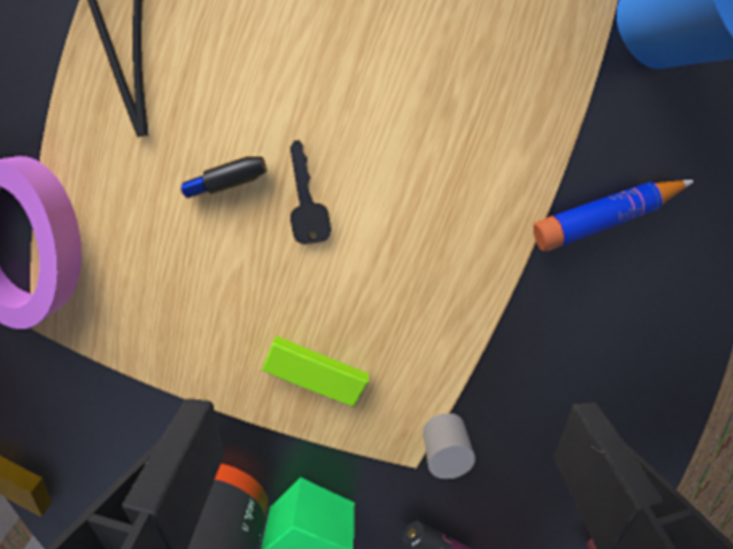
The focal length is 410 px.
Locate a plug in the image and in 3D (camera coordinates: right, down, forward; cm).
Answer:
[226,176], at (-6.3, -4.5, 17.4)

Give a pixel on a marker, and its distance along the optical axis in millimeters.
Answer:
[603, 213], 178 millimeters

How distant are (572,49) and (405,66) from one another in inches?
3.49

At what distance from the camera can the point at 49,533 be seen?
29.6cm

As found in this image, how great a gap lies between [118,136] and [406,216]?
0.511ft

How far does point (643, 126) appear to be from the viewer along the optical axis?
0.585 ft

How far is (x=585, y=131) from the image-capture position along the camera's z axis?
180 mm

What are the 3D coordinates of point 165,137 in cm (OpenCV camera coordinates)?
(-10.0, -6.9, 17.8)

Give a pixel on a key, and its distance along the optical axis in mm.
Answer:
(306, 210), 188 mm

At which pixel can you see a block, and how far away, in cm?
(314, 371), 20.8 cm

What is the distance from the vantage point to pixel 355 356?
0.711 ft

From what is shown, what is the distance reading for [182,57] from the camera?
166 millimetres

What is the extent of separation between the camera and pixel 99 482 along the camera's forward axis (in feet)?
0.843

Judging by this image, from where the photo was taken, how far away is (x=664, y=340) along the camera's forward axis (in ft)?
0.721

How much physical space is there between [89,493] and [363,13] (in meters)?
0.410

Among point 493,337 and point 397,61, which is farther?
point 493,337

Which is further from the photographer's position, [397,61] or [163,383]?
[163,383]

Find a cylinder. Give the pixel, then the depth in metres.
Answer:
(447, 446), 0.202 metres

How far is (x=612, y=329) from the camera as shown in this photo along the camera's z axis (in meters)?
0.216

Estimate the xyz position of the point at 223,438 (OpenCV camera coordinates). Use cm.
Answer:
(-9.2, 10.6, 23.7)

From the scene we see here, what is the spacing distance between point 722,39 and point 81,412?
0.427 meters
